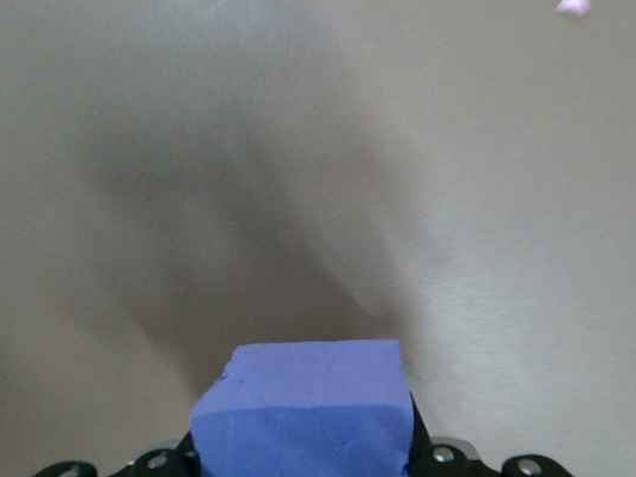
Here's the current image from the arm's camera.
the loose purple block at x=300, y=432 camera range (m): 0.115
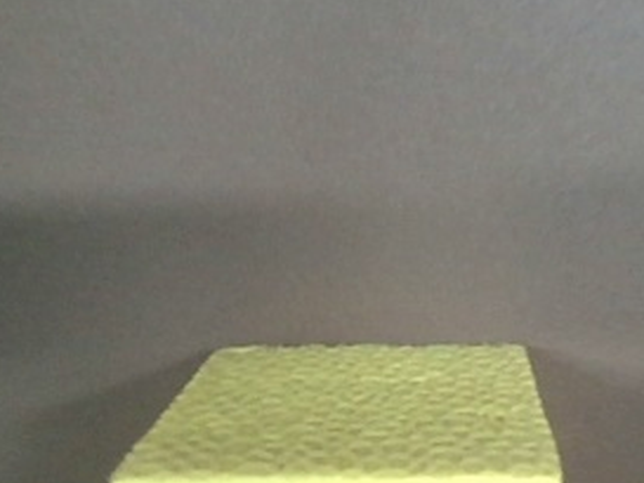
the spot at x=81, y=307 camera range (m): 0.184
